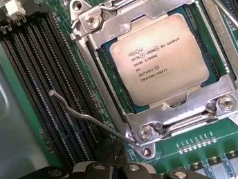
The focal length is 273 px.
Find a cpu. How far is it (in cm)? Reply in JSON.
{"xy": [162, 59], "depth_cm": 14.3}
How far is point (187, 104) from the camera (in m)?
0.14
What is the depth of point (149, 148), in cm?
15.9
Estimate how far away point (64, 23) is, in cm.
16.1
